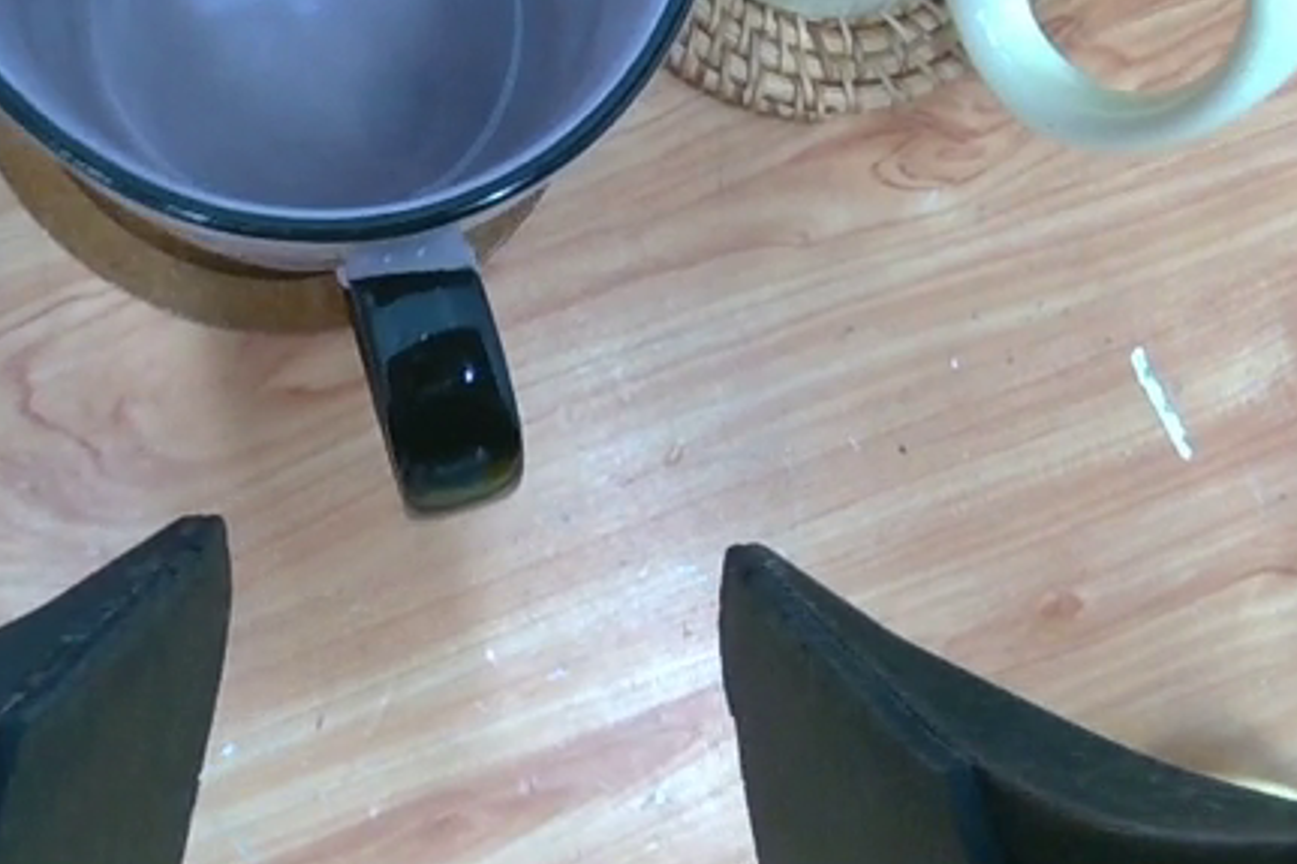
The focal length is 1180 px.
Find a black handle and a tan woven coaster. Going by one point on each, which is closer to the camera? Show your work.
Black handle: at (428, 329), depth ≈ 13.3 cm
Tan woven coaster: at (762, 58), depth ≈ 22.2 cm
Depths: 13.3 < 22.2
Closer: black handle
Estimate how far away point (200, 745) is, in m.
0.14
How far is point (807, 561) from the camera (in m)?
0.23
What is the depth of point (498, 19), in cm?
20.7
